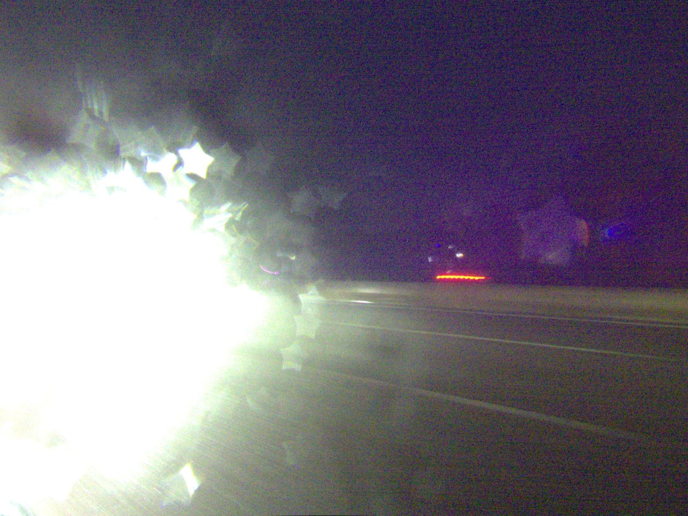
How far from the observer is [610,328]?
9367mm

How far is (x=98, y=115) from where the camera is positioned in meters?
1.08

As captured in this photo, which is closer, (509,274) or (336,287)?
(509,274)

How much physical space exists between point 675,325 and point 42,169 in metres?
28.1

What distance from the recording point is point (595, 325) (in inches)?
389

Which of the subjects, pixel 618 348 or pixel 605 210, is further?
pixel 605 210

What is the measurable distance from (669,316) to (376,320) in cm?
684

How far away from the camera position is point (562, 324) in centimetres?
987

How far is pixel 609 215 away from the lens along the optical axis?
119 feet

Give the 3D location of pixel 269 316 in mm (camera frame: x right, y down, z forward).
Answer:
(-2123, 1621, 12197)

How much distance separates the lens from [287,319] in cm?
1144

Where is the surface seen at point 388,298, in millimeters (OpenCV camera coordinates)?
(1564, 1385, 15276)

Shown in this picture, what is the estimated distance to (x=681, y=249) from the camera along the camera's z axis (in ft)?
103

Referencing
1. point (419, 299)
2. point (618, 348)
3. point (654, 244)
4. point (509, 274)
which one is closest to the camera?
point (618, 348)

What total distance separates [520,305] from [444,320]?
311 cm

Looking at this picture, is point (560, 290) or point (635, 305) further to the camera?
point (560, 290)

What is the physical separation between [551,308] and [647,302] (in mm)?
2126

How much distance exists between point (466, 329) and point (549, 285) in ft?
13.8

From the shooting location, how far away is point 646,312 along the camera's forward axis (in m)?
10.7

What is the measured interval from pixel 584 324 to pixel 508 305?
237 cm

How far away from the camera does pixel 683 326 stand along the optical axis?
967cm

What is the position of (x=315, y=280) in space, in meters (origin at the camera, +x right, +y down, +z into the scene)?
(-1.44, 1.07, 21.28)

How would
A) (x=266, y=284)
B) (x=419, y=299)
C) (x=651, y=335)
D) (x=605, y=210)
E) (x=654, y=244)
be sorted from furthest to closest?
1. (x=605, y=210)
2. (x=654, y=244)
3. (x=266, y=284)
4. (x=419, y=299)
5. (x=651, y=335)
